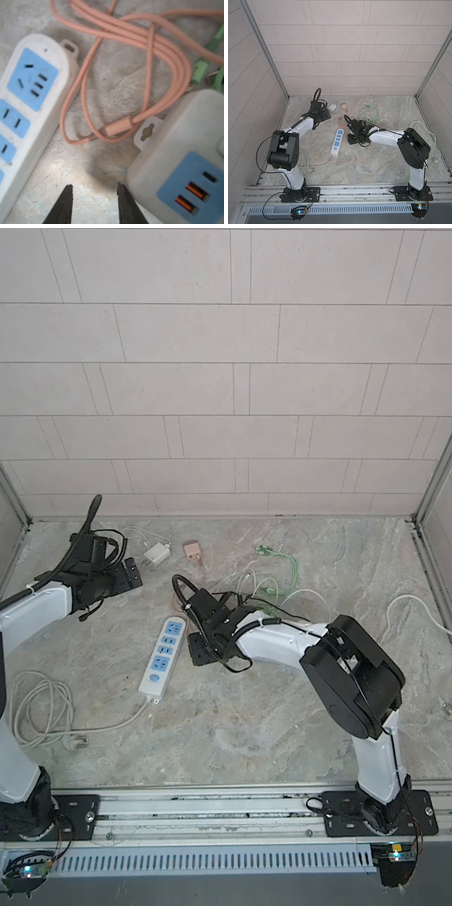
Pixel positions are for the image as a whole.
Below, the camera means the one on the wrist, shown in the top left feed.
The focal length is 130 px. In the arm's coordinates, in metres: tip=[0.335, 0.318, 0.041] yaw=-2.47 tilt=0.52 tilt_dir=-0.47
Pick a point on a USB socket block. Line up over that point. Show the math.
USB socket block: pixel (203, 155)
Spot straight below the gripper: (99, 178)
Gap right in the picture ≈ 0.066 m
Gap up in the picture ≈ 0.032 m
Picture right, in the arm's axes = (cos(yaw), sin(yaw)) = (cos(-2.47), sin(-2.47)) = (-0.783, -0.622)
Picture up, in the arm's axes = (-sin(yaw), cos(yaw)) = (0.622, -0.783)
Move = gap right × picture right + gap up × picture up = 0.066 × (-0.783, -0.622) + 0.032 × (0.622, -0.783) = (-0.032, -0.066) m
New position = tip + move = (0.335, 0.318) + (-0.032, -0.066) = (0.303, 0.252) m
Distance to move = √((-0.032)² + (-0.066)²) = 0.073 m
Lined up before moving (within 0.02 m)? 0.073 ≥ 0.02, so no
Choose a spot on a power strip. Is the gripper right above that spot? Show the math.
Power strip: pixel (9, 124)
Spot straight below the gripper: (99, 178)
Gap right in the picture ≈ -0.067 m
Gap up in the picture ≈ 0.048 m
Picture right, in the arm's axes = (cos(yaw), sin(yaw)) = (cos(-2.47), sin(-2.47)) = (-0.783, -0.622)
Picture up, in the arm's axes = (-sin(yaw), cos(yaw)) = (0.622, -0.783)
Move = gap right × picture right + gap up × picture up = -0.067 × (-0.783, -0.622) + 0.048 × (0.622, -0.783) = (0.082, 0.004) m
New position = tip + move = (0.335, 0.318) + (0.082, 0.004) = (0.417, 0.322) m
Distance to move = √(0.082² + 0.004²) = 0.082 m
Lined up (within 0.02 m)? 0.082 ≥ 0.02, so no
